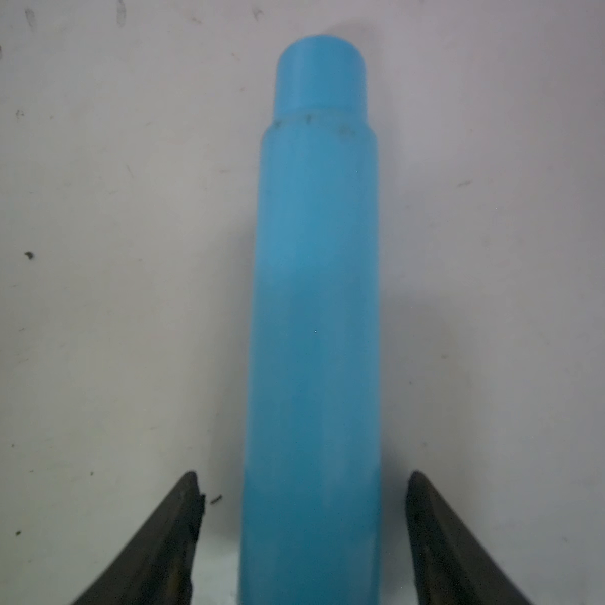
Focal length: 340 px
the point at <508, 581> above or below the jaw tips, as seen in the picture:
below
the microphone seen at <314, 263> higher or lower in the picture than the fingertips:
higher
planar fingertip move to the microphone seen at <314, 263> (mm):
3 right, 60 up
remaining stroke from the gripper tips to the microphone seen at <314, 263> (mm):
10
